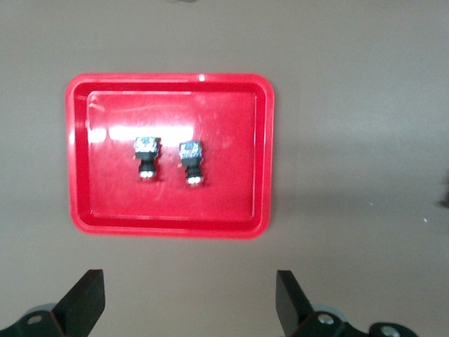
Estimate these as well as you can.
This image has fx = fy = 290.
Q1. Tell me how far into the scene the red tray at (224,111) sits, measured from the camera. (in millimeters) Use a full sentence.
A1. From where the picture was taken, the red tray at (224,111) is about 487mm away.

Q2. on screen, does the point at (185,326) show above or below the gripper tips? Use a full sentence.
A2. The point at (185,326) appears below the gripper tips in the photo.

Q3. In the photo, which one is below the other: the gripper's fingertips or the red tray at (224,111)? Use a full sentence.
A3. The gripper's fingertips appear below the red tray at (224,111) in the photo.

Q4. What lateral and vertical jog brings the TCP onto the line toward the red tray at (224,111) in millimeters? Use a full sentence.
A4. Lining the jaws up with the red tray at (224,111) requires a translation of 35mm to the right and 142mm up.

